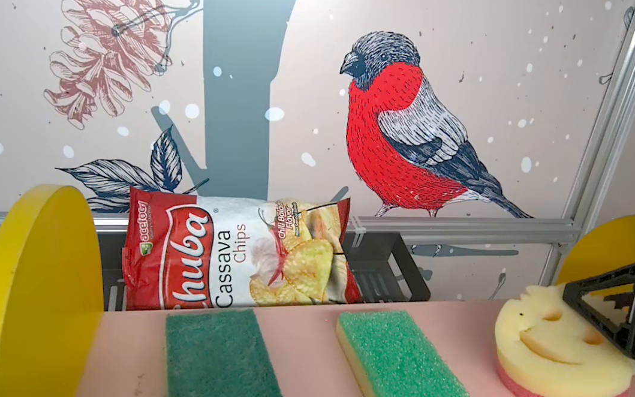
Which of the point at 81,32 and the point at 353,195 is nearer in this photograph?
the point at 81,32

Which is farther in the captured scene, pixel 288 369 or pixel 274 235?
pixel 274 235

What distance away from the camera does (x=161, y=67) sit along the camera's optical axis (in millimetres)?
492

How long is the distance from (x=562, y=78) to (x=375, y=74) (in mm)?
330

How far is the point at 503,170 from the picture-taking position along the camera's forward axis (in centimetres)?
68.5

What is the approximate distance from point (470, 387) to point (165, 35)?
0.468 metres

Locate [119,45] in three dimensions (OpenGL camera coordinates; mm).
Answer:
(-221, 159, -473)

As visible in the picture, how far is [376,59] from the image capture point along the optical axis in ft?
1.863

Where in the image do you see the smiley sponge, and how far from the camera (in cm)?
(562, 355), 30.8 cm

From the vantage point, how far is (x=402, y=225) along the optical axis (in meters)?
0.611

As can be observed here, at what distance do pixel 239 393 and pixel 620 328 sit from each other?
0.271m

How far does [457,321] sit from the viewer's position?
1.328 ft

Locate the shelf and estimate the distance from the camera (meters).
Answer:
(26, 349), 0.181 meters

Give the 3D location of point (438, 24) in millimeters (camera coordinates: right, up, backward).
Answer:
(170, 227, -577)

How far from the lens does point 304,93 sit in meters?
0.553

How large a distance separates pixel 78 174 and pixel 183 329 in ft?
0.953

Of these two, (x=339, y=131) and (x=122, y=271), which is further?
(x=339, y=131)

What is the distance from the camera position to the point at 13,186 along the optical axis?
477mm

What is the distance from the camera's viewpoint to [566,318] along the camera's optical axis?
333mm
